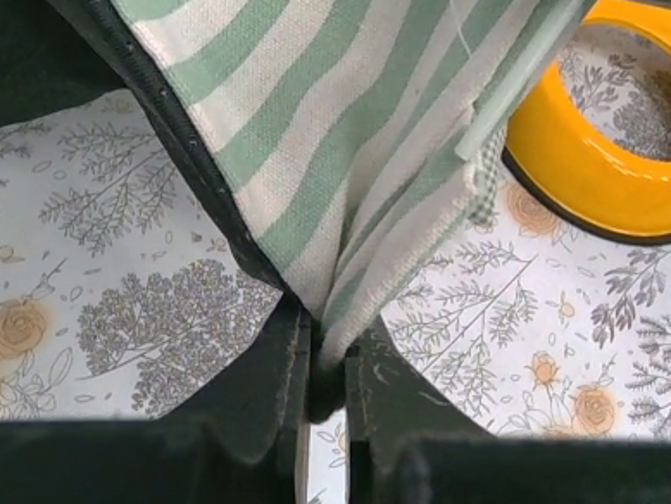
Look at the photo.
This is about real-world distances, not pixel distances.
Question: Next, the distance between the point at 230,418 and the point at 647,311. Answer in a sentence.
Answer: The distance of the point at 230,418 from the point at 647,311 is about 0.434 meters.

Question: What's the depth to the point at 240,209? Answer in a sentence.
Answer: From the viewpoint of this photo, the point at 240,209 is 0.127 meters away.

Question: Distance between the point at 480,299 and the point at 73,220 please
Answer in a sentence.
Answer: The distance of the point at 480,299 from the point at 73,220 is about 0.248 meters.

